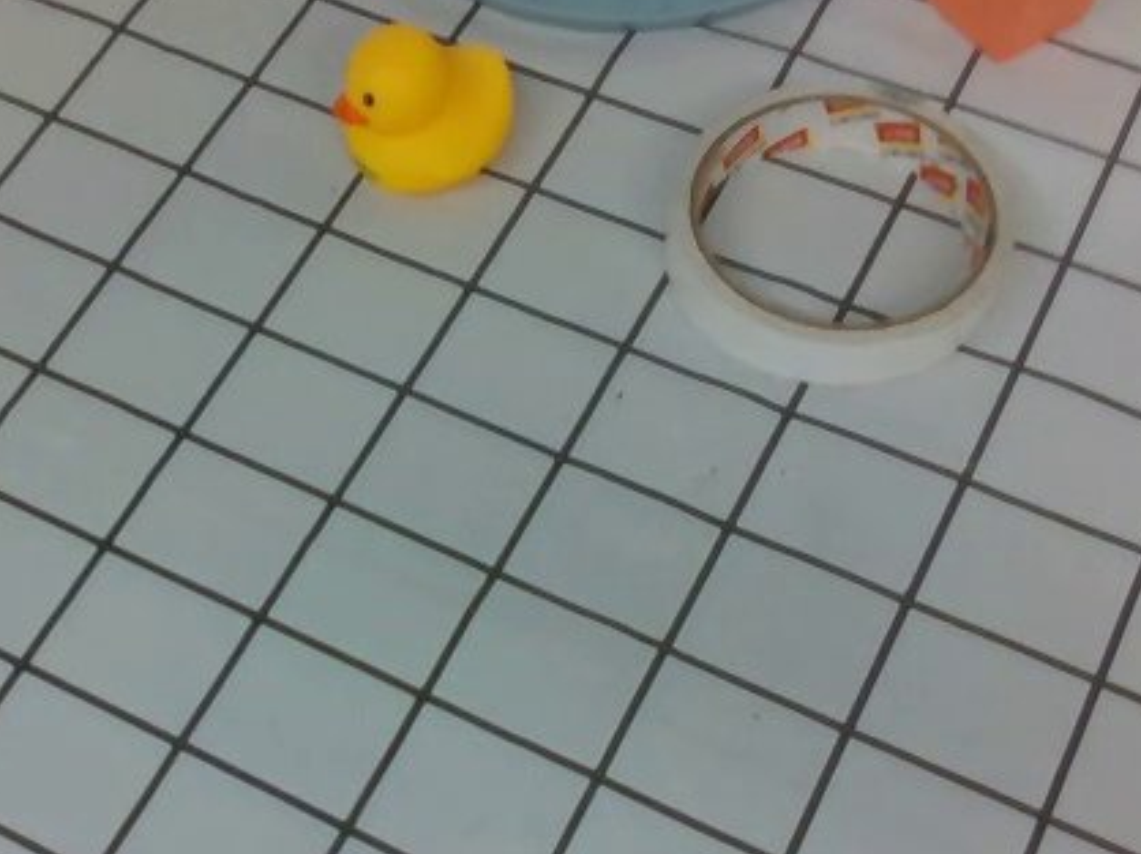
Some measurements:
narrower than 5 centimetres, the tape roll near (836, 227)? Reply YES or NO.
NO
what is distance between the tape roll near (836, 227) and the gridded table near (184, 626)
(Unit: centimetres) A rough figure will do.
22 centimetres
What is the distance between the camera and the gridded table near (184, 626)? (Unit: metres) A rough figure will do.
0.43 metres
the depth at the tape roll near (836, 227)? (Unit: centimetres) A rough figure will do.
48 centimetres
